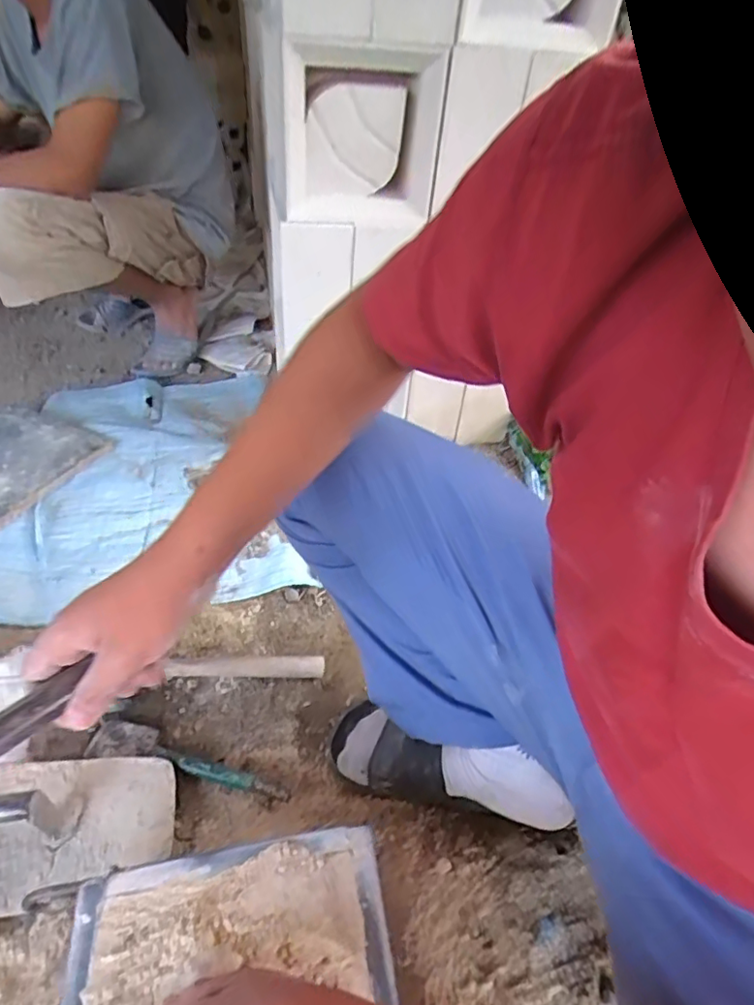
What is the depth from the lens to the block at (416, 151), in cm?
78.2
